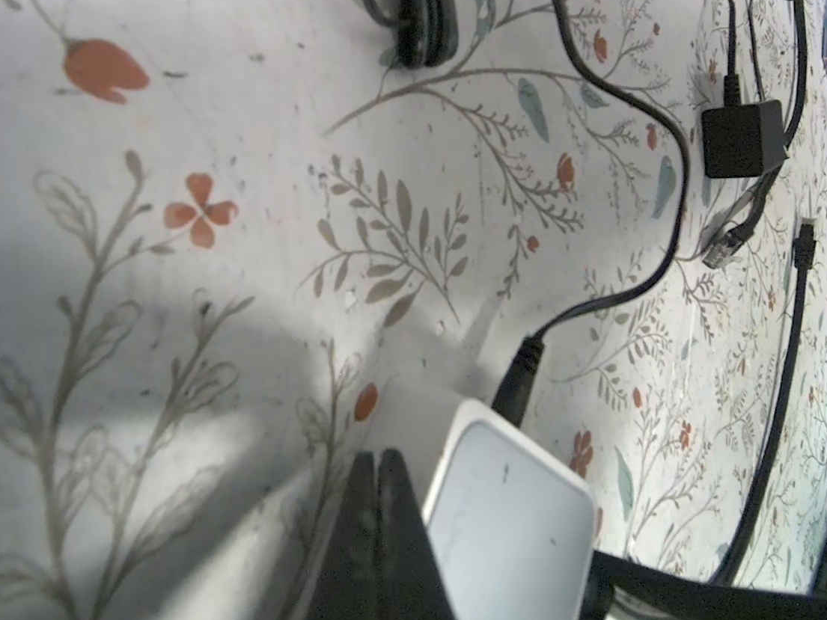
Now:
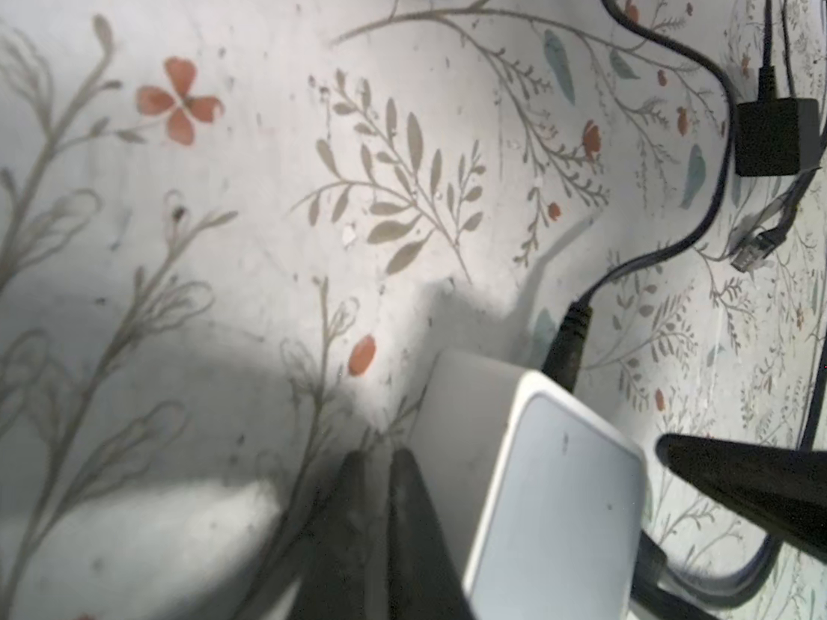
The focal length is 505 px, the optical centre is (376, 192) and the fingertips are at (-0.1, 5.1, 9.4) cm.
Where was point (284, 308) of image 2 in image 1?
[297, 372]
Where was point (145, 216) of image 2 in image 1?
[177, 314]
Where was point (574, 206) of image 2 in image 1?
[551, 235]
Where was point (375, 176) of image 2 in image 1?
[370, 243]
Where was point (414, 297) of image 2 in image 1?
[409, 343]
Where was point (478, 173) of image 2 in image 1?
[462, 222]
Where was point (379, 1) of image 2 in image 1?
[366, 86]
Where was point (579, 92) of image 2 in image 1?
[552, 129]
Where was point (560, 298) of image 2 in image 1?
[541, 321]
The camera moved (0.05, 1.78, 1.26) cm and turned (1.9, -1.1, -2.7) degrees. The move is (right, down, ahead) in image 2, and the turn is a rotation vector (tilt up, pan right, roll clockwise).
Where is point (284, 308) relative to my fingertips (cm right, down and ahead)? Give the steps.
Match in image 1: (297, 372)
Lens distortion: small
With the camera's turn undone = (297, 372) rotated by (-1.9, 1.1, 2.7) degrees = (297, 387)
Parallax in y = 387 - 308 = 79 px
Pixels from centre = 387 - 192 = 195 px
Depth = (focal length * move down - pixels from centre * move ahead) / parallax = (505 * 1.78 - 195 * 1.26) / 79 = (898.9 - 245.7) / 79 = 653.2 / 79 = 8.3 cm
Right of the camera = (x - centre x) * depth / focal length = (284 - 376) * 8.3 / 505 = -1.5 cm
Down from the camera = (y - centre y) * depth / focal length = (308 - 192) * 8.3 / 505 = 1.9 cm
Offset = (right, down, depth) - fingertips = (-1.5, 1.9, 8.3) - (-0.1, 5.1, 9.4) = (-1.4, -3.2, -1.1) cm
Would closing now pinch that exact spot? no
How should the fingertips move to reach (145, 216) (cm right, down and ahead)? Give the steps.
Match in image 1: (177, 314)
Lens distortion: small, but non-square pixels can throw off triangulation
Depth ≈ 7.5 cm
Right of the camera = (x - centre x) * depth / focal length = (145 - 376) * 7.5 / 505 = -3.4 cm
Down from the camera = (y - centre y) * depth / focal length = (216 - 192) * 7.5 / 505 = 0.4 cm
Offset = (right, down, depth) - fingertips = (-3.4, 0.4, 7.5) - (-0.1, 5.1, 9.4) = (-3.3, -4.7, -1.9) cm
Would closing now pinch that exact spot? no
